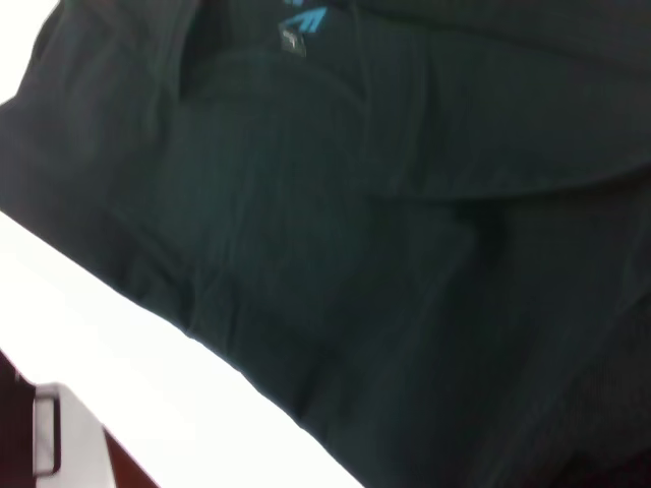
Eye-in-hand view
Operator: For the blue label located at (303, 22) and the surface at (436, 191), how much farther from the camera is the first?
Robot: 2.6 inches
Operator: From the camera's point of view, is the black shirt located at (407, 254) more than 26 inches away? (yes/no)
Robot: no
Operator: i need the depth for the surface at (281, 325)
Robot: 12.2 inches
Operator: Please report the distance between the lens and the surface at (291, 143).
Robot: 13.2 inches
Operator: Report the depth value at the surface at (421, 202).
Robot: 11.1 inches
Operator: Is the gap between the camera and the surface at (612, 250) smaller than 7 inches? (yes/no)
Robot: no
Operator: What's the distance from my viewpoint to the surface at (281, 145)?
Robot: 13.3 inches
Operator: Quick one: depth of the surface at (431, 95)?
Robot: 11.3 inches
